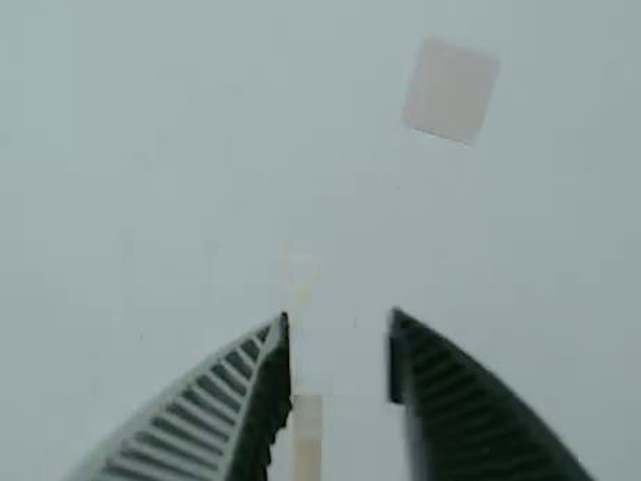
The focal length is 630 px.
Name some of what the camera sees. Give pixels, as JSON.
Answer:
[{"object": "pale wooden chopstick", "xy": [306, 467]}]

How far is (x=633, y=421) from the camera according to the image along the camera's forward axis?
0.493m

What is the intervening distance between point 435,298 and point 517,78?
0.158 m

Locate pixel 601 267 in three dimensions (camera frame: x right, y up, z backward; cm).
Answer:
(20.3, -2.0, -44.5)

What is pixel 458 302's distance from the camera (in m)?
0.440

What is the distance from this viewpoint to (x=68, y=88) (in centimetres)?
36.3

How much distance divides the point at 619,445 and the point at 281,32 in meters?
0.410

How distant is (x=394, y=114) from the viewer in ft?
1.292

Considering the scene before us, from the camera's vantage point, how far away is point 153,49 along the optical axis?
363 mm

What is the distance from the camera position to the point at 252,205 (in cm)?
39.9

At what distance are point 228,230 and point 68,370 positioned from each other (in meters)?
0.136

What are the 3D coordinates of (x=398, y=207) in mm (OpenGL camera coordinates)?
(52, 22, -413)

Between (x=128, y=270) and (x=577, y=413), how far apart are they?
0.350 m

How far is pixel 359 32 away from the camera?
1.232 ft

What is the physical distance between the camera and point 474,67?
393 millimetres
